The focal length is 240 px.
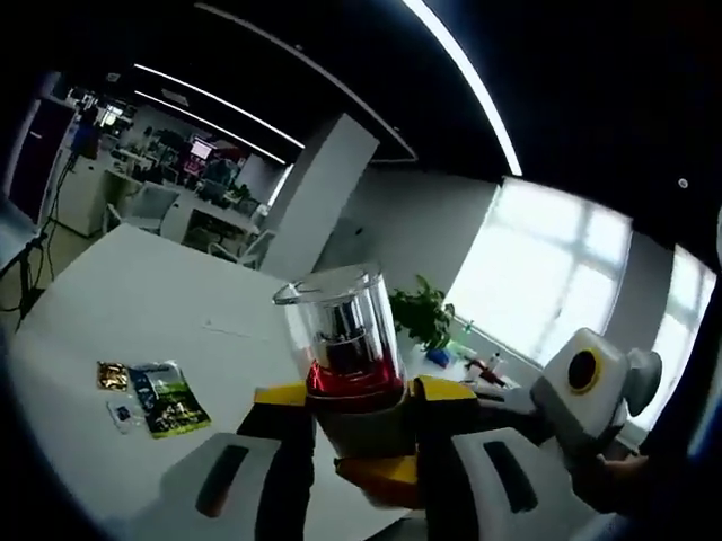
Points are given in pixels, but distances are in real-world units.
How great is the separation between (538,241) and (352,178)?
99.22 inches

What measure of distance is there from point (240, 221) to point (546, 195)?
3574 millimetres

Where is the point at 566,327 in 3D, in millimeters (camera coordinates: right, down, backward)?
(1910, 543, -1616)

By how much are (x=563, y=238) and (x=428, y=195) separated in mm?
1940

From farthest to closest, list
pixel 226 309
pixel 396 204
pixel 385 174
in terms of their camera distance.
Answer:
pixel 385 174, pixel 396 204, pixel 226 309

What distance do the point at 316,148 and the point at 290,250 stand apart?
56.59 inches

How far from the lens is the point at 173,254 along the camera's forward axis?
0.74 meters

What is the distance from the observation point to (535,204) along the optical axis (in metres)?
2.13

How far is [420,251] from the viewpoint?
3.01 metres

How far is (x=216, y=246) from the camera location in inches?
67.19

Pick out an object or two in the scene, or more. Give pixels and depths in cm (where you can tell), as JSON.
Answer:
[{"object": "potted plant", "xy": [423, 312], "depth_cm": 102.6}, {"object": "bottle", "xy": [342, 333], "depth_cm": 7.8}, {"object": "wide white desk", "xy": [147, 304]}]

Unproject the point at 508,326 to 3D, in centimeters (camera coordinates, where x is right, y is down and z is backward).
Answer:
(143.8, 56.6, -205.6)

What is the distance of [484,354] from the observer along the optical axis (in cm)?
209.6

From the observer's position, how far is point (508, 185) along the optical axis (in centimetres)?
242.3

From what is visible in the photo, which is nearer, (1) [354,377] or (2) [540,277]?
(1) [354,377]

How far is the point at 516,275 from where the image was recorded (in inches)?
84.15

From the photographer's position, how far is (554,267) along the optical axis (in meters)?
1.85

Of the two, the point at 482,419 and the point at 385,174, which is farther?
the point at 385,174
